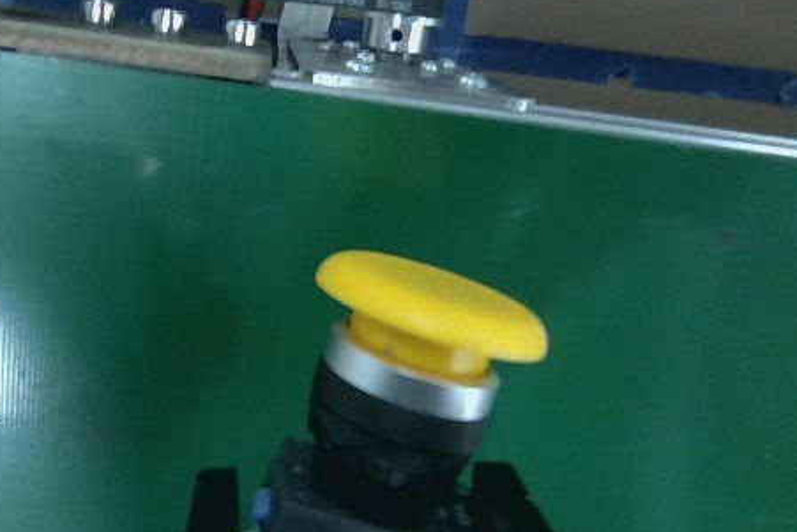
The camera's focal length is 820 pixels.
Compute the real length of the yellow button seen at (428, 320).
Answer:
Maybe 1.6 inches.
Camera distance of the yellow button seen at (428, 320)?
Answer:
5.5 inches, roughly.
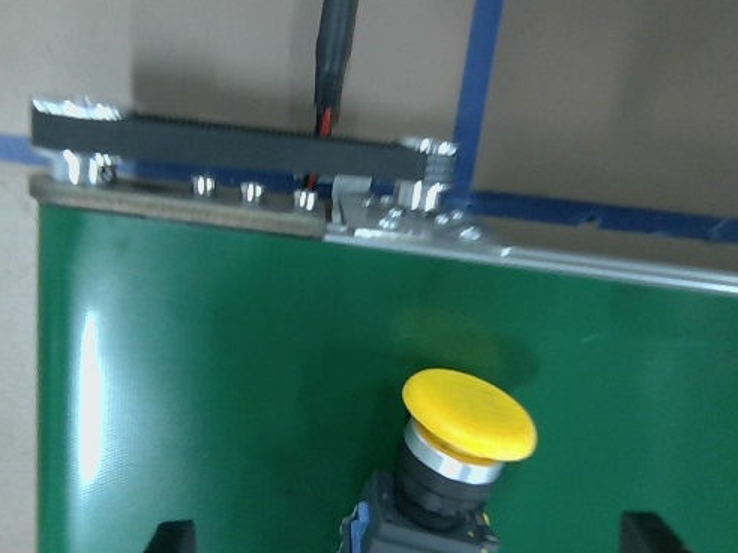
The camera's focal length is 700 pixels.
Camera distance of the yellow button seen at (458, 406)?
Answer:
7.6 inches, roughly.
